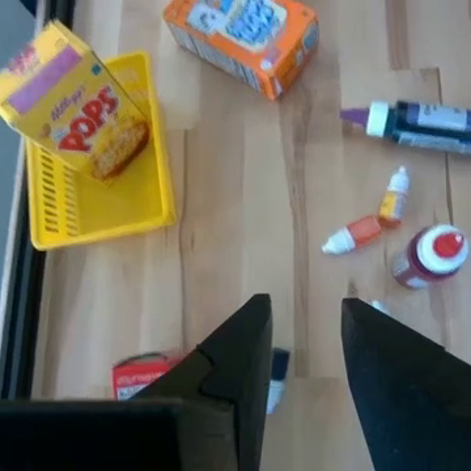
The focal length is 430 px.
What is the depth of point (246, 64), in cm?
35.5
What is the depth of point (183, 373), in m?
0.07
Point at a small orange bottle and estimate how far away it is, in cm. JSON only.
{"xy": [359, 234], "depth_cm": 33.8}
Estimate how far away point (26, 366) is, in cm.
36.0
